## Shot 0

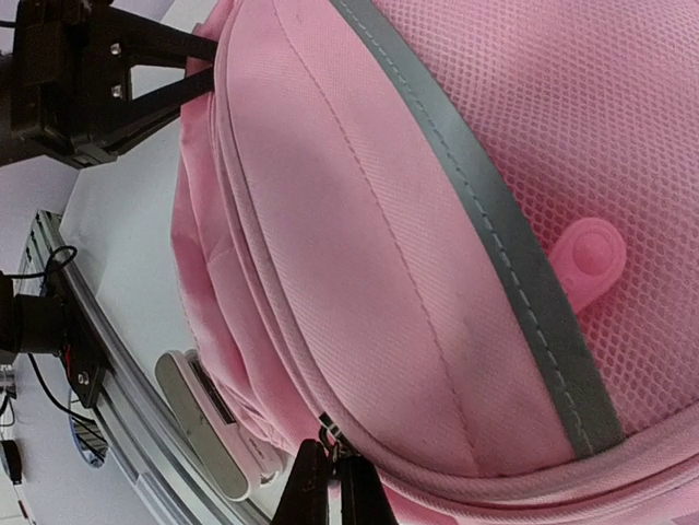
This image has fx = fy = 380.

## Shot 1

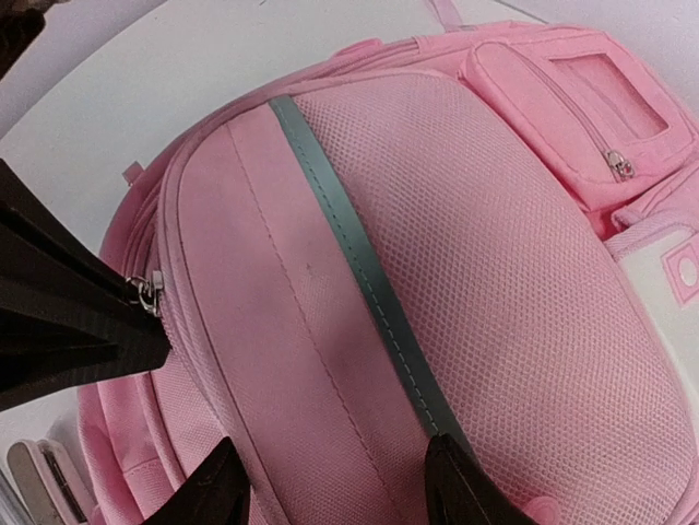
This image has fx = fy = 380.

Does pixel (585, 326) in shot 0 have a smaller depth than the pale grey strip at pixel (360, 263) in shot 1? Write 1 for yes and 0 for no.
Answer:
1
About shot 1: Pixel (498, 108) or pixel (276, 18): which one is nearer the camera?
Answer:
pixel (498, 108)
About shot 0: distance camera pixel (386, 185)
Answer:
approximately 97 mm
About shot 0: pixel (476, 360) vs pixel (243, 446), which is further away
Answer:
pixel (243, 446)
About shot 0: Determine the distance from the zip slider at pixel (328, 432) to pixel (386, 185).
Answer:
approximately 66 mm
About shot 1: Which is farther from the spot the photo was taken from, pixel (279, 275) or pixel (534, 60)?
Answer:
pixel (534, 60)
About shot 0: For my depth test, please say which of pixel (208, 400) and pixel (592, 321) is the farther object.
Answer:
pixel (208, 400)
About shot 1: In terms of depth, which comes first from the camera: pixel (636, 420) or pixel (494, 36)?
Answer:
pixel (636, 420)
